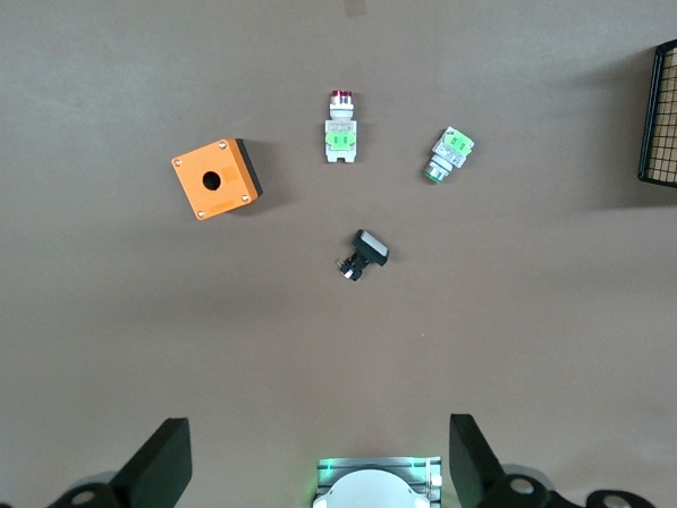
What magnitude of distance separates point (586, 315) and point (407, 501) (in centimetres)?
38.9

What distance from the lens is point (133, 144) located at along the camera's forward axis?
1.869 ft

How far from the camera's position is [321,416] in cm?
67.2

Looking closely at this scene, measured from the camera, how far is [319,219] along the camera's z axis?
1.915ft

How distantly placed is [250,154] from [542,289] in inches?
16.97

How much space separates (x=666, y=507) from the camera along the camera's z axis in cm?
68.3

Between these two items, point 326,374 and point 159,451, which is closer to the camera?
point 159,451

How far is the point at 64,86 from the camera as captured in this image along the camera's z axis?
555 mm

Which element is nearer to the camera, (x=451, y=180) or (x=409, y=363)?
(x=451, y=180)

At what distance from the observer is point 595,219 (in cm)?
56.1

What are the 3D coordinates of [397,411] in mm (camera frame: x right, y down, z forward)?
(90, 239, 661)

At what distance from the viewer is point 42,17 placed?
0.534 m

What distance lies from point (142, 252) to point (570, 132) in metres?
0.582

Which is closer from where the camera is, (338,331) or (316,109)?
(316,109)

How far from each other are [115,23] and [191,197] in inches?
9.03

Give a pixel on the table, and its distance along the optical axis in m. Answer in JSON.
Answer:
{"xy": [319, 435], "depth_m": 0.682}

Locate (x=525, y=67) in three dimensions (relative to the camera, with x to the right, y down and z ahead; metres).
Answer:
(0.223, -0.222, 0.516)

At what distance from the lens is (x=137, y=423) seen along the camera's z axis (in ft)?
2.280
